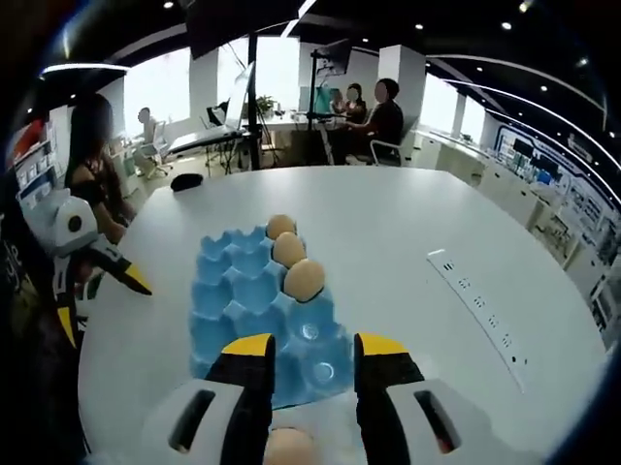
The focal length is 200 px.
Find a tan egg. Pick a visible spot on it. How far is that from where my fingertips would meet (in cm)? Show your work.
Where the fingertips would meet: at (331, 323), depth ~ 12.8 cm
Tan egg: at (305, 280), depth ~ 19.9 cm
Forward = object depth - fingertip depth = 19.9 - 12.8 = 7.1 cm
Right of the fingertips ~ -2.0 cm
Down from the fingertips ~ -1.5 cm
Total distance = sqrt(forward**2 + right**2 + down**2) = sqrt(7.1**2 + (-2.0)**2 + (-1.5)**2) = 7.5 cm
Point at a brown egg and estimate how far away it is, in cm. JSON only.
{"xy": [287, 252], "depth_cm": 23.4}
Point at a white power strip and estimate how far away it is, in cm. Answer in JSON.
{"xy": [453, 275], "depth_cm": 27.4}
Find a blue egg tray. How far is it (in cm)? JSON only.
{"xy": [240, 300], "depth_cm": 19.0}
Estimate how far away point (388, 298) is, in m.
0.24
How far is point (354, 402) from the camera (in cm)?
11.8
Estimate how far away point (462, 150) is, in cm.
221.8
